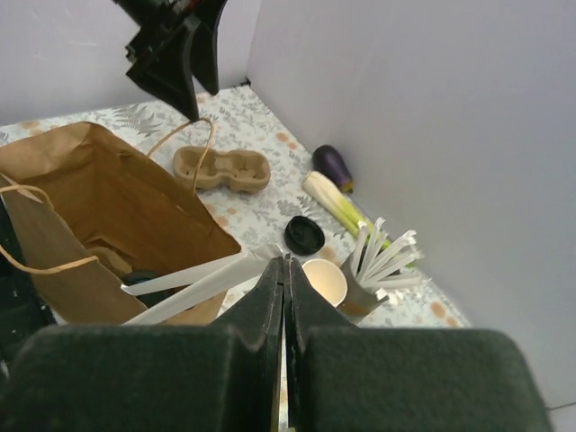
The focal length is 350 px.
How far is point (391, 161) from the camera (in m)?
0.852
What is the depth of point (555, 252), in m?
0.654
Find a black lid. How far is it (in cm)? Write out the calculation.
Position in the image: (304, 238)
Edge pixels: (288, 222), (317, 250)
Span in pixels = √((317 − 288)² + (250 − 222)²) = 40 px
Actual span ≈ 9.0 cm
Depth = focal length × actual span ÷ span in pixels = 350 × 9.0 ÷ 40 = 78.8 cm
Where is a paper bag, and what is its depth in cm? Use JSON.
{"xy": [117, 202], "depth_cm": 50.4}
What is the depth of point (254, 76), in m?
1.113
